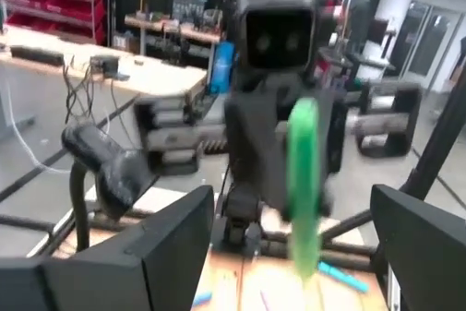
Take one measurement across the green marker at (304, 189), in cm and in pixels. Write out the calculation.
True size: about 1.3 cm
Edge pixels: (288, 189), (319, 189)
Apparent size = 319 - 288 = 31 px
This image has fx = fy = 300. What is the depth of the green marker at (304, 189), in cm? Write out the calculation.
Distance = focal length * true size / apparent size = 300 * 1.3 / 31 = 12.6 cm
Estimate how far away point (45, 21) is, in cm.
402.7
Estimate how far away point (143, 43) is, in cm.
417.1
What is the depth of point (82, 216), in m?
0.529
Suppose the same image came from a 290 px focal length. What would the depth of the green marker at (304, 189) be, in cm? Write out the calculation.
Distance = focal length * true size / apparent size = 290 * 1.3 / 31 = 12.2 cm
